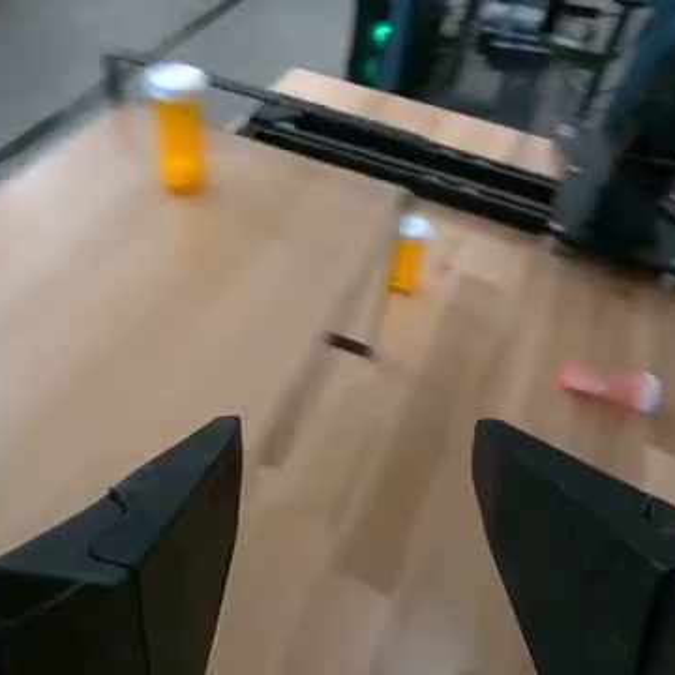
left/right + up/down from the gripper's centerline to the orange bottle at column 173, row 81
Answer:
Left 79 millimeters; up 74 millimeters
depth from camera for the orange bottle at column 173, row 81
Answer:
293 millimeters
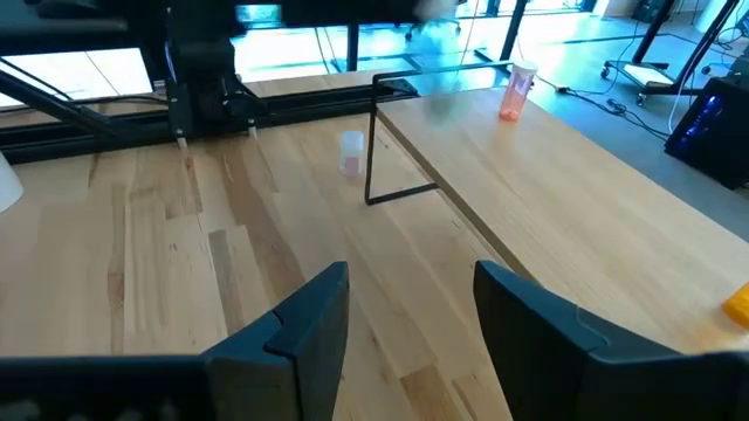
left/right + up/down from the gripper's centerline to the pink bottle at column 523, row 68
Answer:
Right 132 millimeters; up 57 millimeters
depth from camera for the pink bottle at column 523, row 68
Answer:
386 millimeters
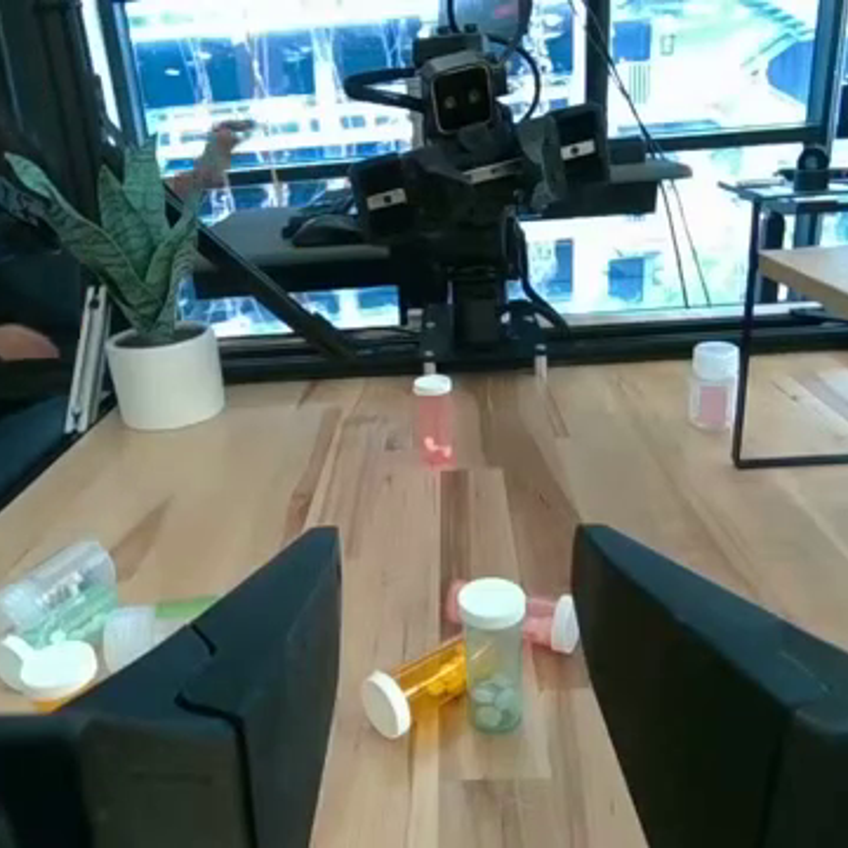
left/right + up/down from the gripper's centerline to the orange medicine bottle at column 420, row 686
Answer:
Left 2 millimeters; down 163 millimeters
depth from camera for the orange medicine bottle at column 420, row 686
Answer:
326 millimeters
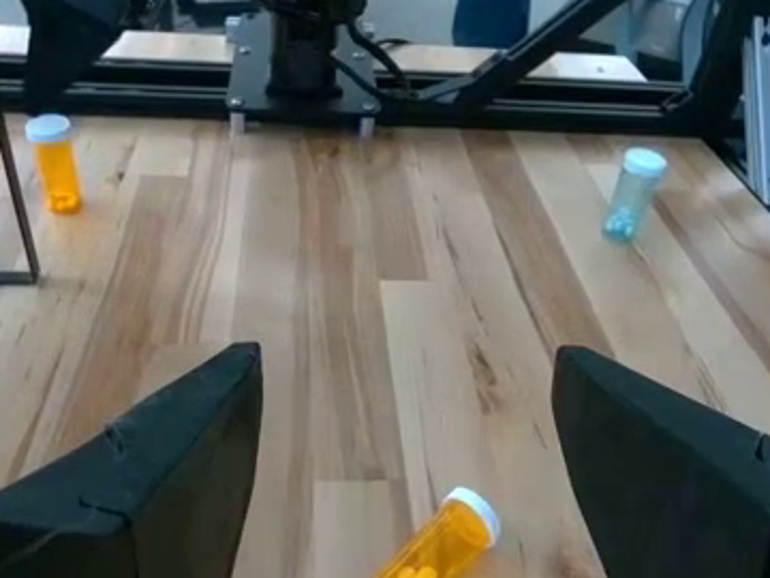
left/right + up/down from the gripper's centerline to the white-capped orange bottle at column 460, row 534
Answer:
Right 33 millimeters; down 152 millimeters
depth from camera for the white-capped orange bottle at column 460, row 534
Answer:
290 millimeters
